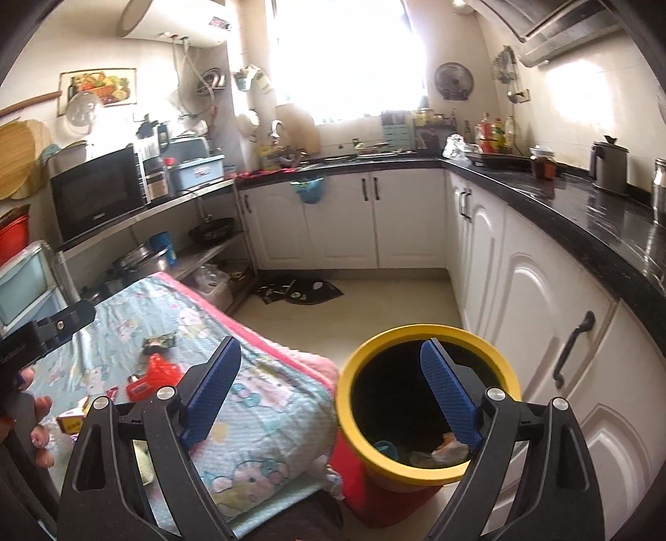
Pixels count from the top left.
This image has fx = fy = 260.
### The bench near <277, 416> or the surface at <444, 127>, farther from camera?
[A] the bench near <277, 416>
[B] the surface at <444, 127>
B

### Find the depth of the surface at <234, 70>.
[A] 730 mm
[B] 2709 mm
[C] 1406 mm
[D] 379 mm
C

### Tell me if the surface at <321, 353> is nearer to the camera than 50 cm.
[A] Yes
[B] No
B

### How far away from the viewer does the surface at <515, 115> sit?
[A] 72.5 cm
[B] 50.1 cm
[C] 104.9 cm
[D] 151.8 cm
C

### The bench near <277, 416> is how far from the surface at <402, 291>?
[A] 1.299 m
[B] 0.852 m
A

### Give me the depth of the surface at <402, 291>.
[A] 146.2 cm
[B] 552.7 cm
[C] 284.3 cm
A

